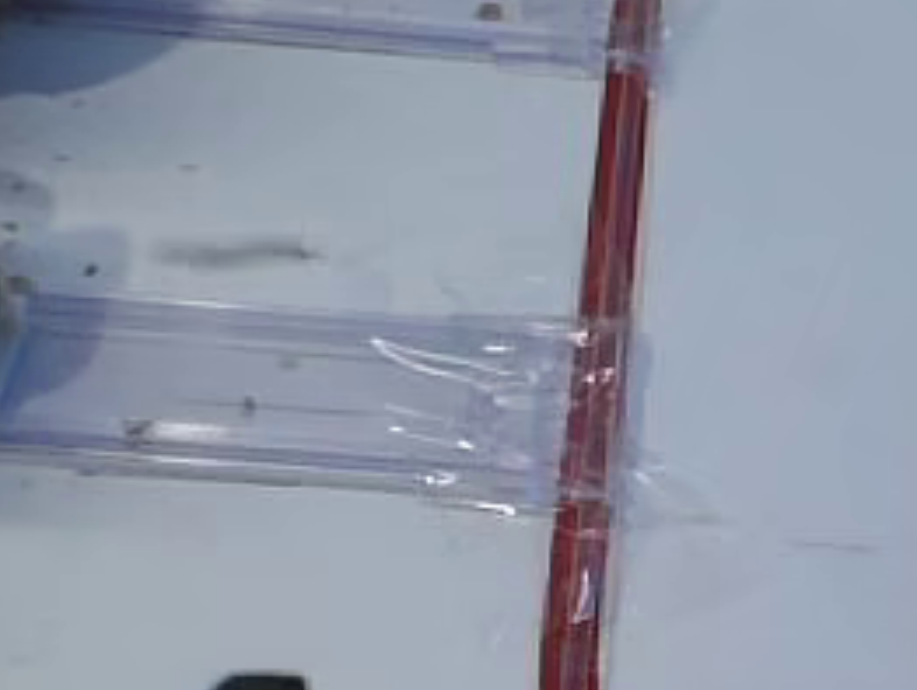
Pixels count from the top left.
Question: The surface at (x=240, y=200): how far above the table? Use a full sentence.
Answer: The surface at (x=240, y=200) is 0.0 cm above the table.

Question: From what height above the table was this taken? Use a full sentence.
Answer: The camera is 28.5 cm above the table.

